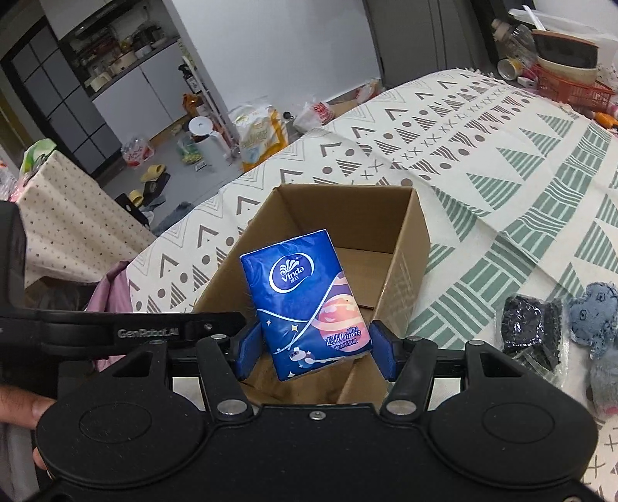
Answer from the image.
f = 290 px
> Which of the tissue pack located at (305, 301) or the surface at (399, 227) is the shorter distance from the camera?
Closer: the tissue pack located at (305, 301)
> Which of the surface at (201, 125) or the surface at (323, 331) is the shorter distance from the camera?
Closer: the surface at (323, 331)
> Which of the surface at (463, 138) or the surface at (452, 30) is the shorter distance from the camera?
Closer: the surface at (463, 138)
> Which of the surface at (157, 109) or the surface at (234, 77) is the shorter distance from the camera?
Closer: the surface at (234, 77)
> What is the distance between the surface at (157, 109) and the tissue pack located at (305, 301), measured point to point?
254.8 centimetres or so.
